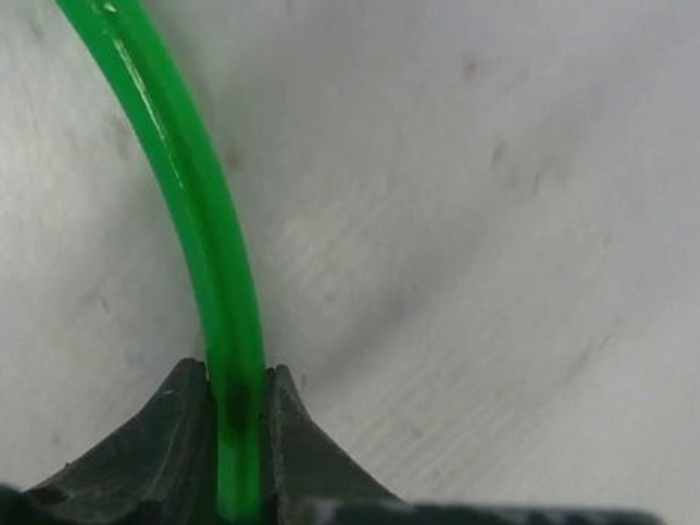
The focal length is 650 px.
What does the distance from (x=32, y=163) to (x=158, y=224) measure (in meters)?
0.029

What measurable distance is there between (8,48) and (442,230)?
0.102 m

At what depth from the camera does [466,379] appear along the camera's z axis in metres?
0.171

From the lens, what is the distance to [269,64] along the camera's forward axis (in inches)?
5.39

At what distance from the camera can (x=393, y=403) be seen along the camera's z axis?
0.168m

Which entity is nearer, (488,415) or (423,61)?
(423,61)

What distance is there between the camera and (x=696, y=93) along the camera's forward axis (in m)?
0.164

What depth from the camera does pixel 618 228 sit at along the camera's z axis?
0.555ft

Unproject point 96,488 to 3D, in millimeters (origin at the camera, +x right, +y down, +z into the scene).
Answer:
(-30, 27, 72)

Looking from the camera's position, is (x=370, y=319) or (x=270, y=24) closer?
(x=270, y=24)

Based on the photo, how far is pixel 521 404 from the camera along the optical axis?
0.583 feet

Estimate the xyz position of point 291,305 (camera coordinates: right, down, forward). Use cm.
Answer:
(-1.4, 1.0, 15.4)

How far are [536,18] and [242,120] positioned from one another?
67mm

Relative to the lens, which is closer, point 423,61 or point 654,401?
point 423,61

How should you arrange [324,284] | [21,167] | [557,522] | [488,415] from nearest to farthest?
[557,522] → [21,167] → [324,284] → [488,415]

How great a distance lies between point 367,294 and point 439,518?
0.409 feet

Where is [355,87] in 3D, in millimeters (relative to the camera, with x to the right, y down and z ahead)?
(1, -38, 143)

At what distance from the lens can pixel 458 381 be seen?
171 millimetres

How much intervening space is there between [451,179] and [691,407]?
0.101 m

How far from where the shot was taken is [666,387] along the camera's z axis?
18.8cm

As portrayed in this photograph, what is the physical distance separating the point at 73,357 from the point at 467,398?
0.101m

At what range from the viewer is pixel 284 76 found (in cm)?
13.8

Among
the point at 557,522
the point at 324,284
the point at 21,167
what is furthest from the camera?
the point at 324,284
